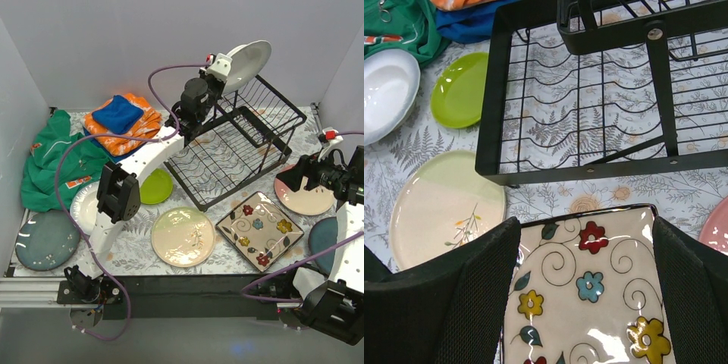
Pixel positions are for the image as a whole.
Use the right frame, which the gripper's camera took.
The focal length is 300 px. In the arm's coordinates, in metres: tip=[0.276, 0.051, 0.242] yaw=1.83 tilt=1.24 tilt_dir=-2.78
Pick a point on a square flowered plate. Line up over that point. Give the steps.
Square flowered plate: at (588, 296)
Spot straight below the gripper: (640, 263)
Gap right in the picture ≈ -0.065 m
Gap up in the picture ≈ -0.035 m
Picture right, in the arm's axes = (cos(yaw), sin(yaw)) = (cos(1.83), sin(1.83)) = (-0.256, 0.967)
Picture up, in the arm's axes = (-sin(yaw), cos(yaw)) = (-0.967, -0.256)
Move = gap right × picture right + gap up × picture up = -0.065 × (-0.256, 0.967) + (-0.035) × (-0.967, -0.256) = (0.050, -0.054) m
Goal = tip + move = (0.276, 0.051) + (0.050, -0.054) = (0.326, -0.003) m
Length of the move = √(0.050² + (-0.054)²) = 0.074 m
Lined up to begin with (within 0.02 m)? 0.074 ≥ 0.02, so no
